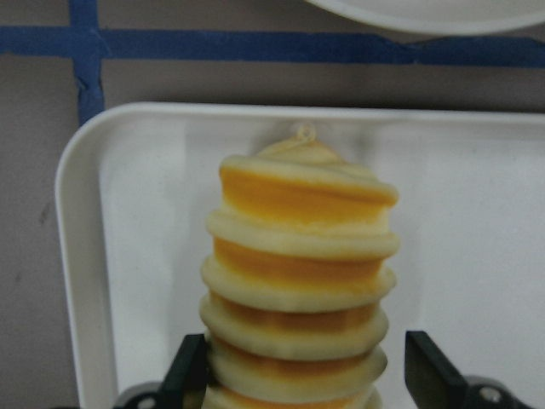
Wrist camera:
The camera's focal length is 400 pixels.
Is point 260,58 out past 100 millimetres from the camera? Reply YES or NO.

YES

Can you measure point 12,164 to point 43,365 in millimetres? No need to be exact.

Just about 92 millimetres.

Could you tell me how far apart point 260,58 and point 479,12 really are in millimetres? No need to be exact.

~70 millimetres

